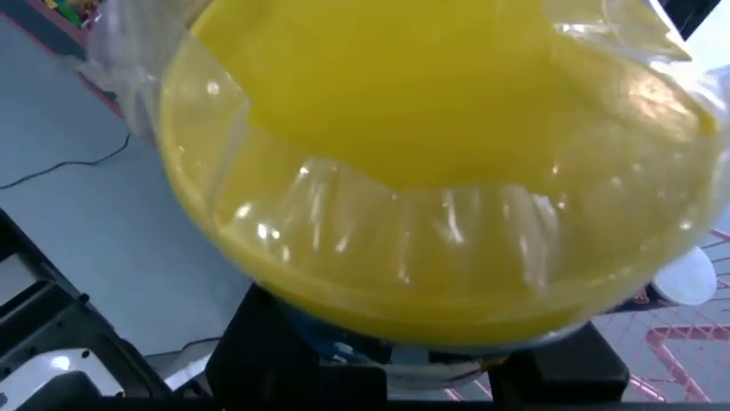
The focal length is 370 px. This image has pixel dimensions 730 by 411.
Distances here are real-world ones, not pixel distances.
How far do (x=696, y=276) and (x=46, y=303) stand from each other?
70.4 centimetres

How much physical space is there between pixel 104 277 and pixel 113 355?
1.029 meters

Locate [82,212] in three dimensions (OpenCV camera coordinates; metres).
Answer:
(-1.018, 0.015, 1.353)

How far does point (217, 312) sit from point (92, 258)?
507 millimetres

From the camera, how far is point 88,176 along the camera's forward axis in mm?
1406

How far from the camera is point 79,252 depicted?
129.8 centimetres

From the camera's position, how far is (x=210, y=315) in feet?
3.898

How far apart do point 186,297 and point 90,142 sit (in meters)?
0.760

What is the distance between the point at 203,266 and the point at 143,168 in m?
0.478

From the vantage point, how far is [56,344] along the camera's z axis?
430mm

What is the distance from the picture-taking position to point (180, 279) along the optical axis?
1.247m

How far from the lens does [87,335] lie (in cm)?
43.6

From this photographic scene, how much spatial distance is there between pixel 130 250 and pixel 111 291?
0.145 metres

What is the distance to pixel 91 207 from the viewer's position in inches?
53.59

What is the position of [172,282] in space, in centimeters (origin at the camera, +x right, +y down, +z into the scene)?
(-63.4, 24.7, 124.4)

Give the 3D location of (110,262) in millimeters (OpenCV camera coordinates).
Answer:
(-872, 184, 1285)

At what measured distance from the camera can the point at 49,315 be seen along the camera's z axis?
44.2 cm

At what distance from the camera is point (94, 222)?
52.72 inches
